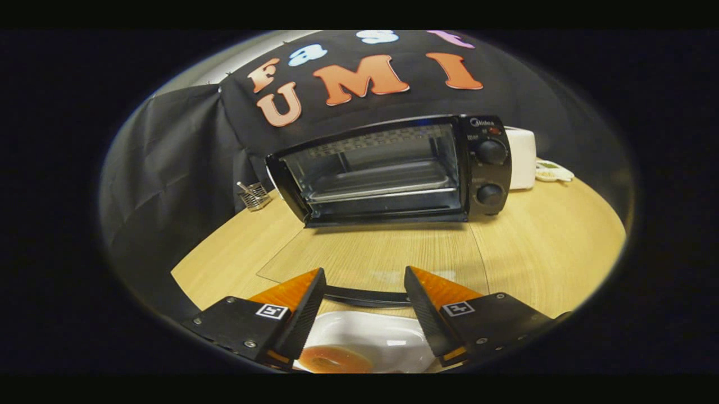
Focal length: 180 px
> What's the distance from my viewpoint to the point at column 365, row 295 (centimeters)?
18.1 centimetres
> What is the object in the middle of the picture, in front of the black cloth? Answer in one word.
Oven
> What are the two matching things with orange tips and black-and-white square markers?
They are the fingers of a gripper.
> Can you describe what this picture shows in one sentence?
A gripper with two orange-tipped fingers faces a black toaster oven on a light wooden table, with colourful letters on a black cloth behind it.
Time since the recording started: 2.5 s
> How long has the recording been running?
The recording has been running for 2.5 seconds.
